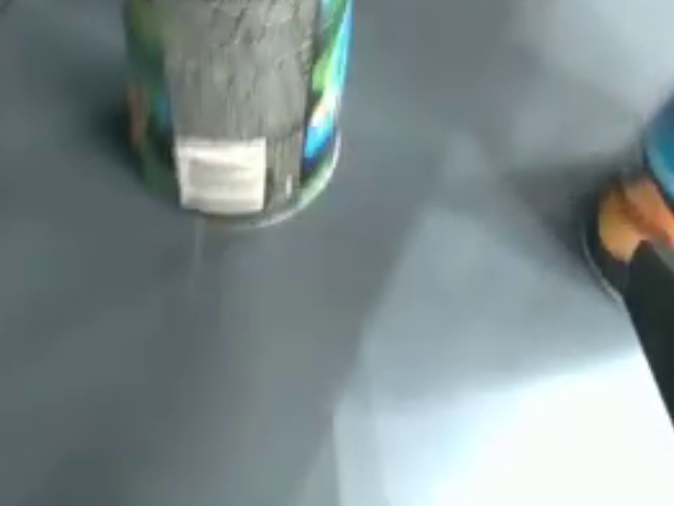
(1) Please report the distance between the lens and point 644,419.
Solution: Around 251 millimetres.
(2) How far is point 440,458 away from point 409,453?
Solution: Approximately 9 millimetres.
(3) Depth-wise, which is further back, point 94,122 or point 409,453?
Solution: The farther one is point 94,122.
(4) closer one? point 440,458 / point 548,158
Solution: The closer one is point 440,458.
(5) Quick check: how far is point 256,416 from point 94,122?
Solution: Roughly 114 millimetres in a straight line.
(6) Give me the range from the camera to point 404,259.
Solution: It's roughly 267 millimetres from the lens.
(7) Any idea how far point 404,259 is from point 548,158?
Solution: That's roughly 63 millimetres.
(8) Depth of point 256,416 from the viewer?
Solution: Its depth is about 237 millimetres.
